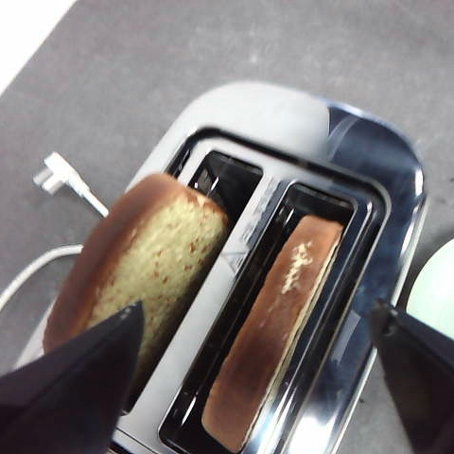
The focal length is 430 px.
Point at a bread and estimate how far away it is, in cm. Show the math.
Location: (255, 358)
Opposite edges: (247, 319), (293, 342)
Span in the image = sqrt((293 - 247)^2 + (342 - 319)^2) = 51 px
True span: about 2.0 cm
Distance = focal length * true span / span in the image = 430 * 2.0 / 51 = 16.9 cm
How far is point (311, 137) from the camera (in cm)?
23.7
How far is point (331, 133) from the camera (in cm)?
23.6
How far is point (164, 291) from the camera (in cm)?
21.8
